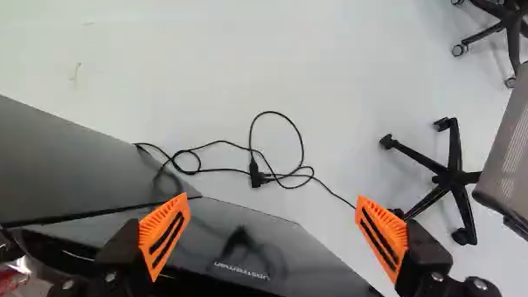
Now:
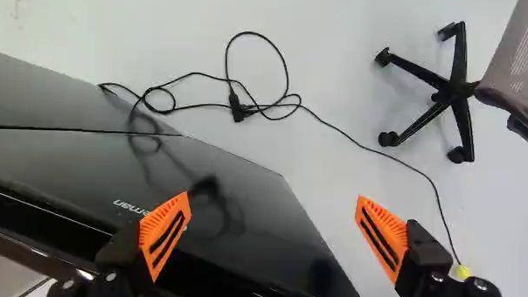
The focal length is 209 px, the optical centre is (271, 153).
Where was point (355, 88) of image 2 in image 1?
[362, 166]
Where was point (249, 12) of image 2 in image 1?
[274, 96]
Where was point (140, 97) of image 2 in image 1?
[170, 157]
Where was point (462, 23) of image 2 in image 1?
[455, 118]
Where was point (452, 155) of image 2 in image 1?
[456, 235]
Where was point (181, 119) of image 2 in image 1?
[203, 180]
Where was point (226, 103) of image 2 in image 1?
[246, 170]
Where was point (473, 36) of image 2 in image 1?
[464, 128]
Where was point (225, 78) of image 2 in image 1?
[248, 147]
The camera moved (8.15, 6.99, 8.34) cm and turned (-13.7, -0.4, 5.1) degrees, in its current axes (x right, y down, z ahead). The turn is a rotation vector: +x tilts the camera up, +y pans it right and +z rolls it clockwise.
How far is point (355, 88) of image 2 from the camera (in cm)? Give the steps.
In image 1: (362, 166)
Lens distortion: small
With the camera's turn undone = (362, 166) rotated by (13.7, 0.4, -5.1) degrees = (364, 107)
Shift in y = 107 − 88 = 19 px
Pixels from centre = 107 − 153 = -46 px
Depth = (focal length × move down − pixels from centre × move ahead) ÷ shift = (209 × 6.99 − (-46) × 8.34) ÷ 19 = (1460.91 − (-383.64)) ÷ 19 = 1844.55 ÷ 19 = 97.1 cm
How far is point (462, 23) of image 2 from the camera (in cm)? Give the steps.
In image 1: (455, 118)
Lens distortion: too large to triangulate
Depth by eye ≈ 88.2 cm
